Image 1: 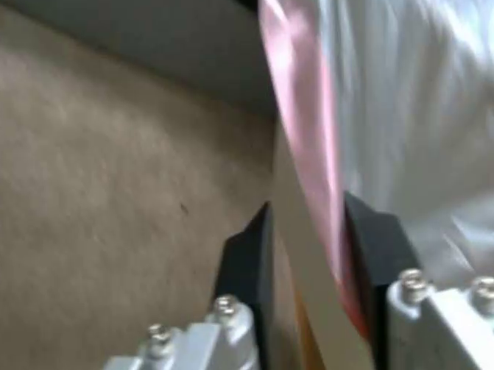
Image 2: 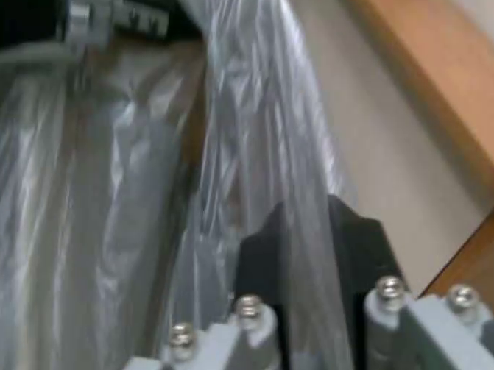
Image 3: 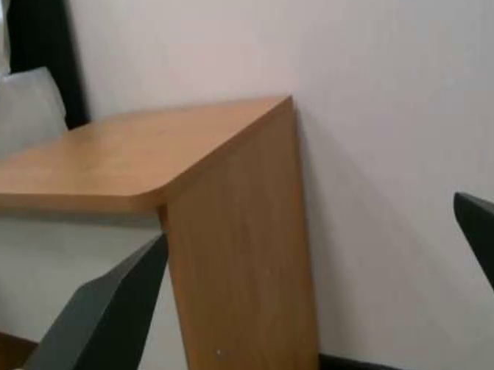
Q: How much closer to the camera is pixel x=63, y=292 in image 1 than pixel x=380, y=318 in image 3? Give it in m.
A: 0.129
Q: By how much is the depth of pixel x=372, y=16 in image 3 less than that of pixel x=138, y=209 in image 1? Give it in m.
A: 0.120
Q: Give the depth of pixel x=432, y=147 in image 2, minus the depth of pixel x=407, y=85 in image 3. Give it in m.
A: -0.205
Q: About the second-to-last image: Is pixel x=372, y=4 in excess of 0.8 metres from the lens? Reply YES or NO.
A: NO
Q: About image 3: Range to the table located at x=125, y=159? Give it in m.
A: 0.444
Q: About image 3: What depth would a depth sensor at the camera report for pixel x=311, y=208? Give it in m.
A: 0.633
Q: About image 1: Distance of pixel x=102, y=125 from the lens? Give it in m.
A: 0.649
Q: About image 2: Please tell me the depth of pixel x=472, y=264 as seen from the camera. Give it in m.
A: 0.266
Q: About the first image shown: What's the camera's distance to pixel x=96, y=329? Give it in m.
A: 0.492
